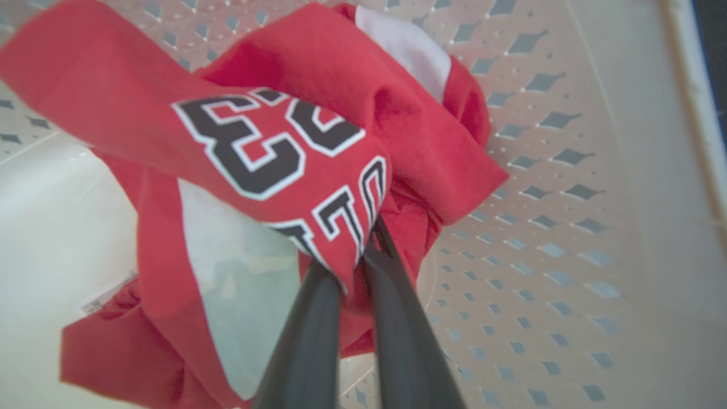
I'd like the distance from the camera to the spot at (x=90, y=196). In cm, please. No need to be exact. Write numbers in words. Thirteen centimetres
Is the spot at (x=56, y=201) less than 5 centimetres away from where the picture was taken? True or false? False
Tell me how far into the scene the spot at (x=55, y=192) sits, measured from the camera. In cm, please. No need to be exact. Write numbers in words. Twelve centimetres
